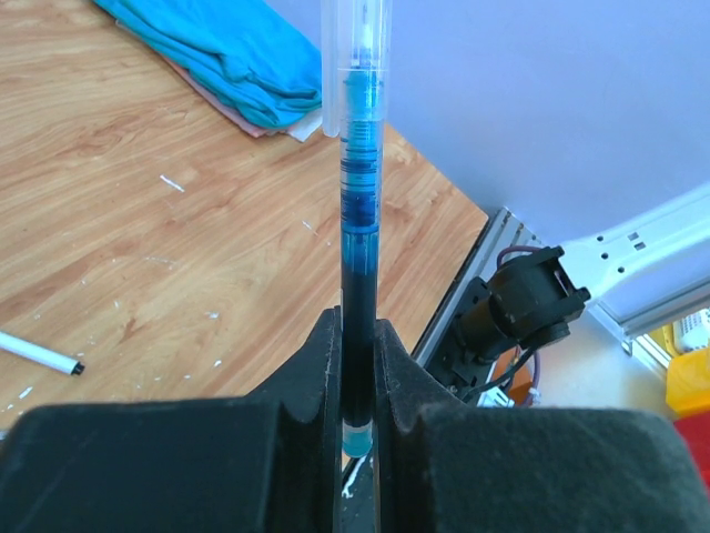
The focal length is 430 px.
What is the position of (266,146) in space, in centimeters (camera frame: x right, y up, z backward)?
(-11.4, 15.0, -52.1)

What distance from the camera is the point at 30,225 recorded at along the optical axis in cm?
33.3

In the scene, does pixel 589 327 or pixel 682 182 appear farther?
pixel 589 327

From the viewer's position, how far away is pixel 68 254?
337 mm

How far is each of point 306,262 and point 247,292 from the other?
0.257 feet

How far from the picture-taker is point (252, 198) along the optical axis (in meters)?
0.466

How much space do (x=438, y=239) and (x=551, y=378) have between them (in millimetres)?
236

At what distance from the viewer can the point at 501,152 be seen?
2.274ft

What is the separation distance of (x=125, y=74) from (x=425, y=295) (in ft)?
1.366

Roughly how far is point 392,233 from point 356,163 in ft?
1.517

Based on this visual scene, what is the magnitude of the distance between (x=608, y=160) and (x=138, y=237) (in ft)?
2.057

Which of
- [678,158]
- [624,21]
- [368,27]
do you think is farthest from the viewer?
[678,158]

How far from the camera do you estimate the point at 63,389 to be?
0.290m

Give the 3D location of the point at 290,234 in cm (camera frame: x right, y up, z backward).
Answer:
(-7.7, 3.8, -46.6)

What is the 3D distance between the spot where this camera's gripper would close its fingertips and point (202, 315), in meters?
0.257

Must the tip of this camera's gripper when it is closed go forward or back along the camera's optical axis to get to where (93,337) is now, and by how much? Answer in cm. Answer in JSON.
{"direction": "forward", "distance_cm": 16.6}

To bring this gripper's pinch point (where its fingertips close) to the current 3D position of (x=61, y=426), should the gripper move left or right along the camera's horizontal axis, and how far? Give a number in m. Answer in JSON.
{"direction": "left", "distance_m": 0.023}

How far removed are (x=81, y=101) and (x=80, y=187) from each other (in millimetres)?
107

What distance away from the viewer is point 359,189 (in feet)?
0.324

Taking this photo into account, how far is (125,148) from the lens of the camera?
0.415m

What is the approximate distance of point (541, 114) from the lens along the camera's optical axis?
638mm

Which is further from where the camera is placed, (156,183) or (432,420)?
(156,183)

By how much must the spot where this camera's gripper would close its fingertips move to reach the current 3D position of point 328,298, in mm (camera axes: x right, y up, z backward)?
(-33, -10, -298)

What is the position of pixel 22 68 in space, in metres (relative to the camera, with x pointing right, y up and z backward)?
(-0.319, 0.190, -0.403)

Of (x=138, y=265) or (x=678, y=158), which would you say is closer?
(x=138, y=265)

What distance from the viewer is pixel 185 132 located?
46.6 centimetres

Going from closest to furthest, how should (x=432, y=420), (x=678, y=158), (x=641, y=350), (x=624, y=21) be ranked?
(x=432, y=420), (x=624, y=21), (x=678, y=158), (x=641, y=350)
